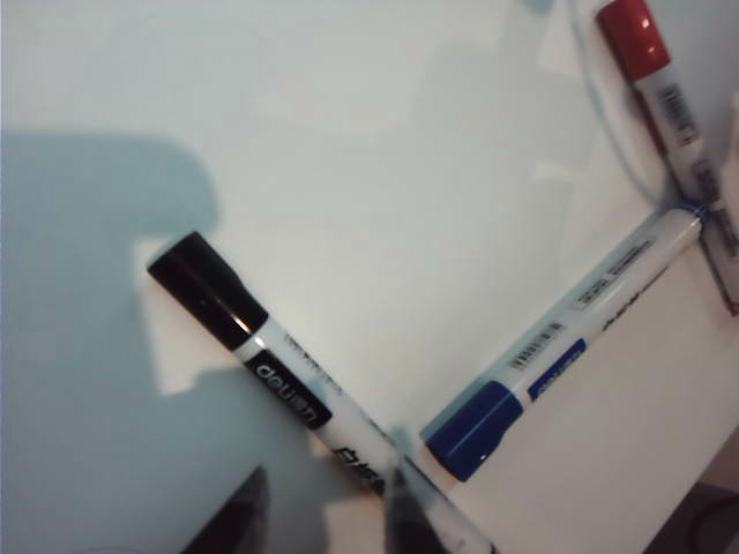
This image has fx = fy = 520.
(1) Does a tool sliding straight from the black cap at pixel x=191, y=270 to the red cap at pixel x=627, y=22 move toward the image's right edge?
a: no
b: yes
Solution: b: yes
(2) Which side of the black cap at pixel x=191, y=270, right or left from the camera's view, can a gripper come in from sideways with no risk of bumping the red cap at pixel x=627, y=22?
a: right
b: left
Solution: b: left
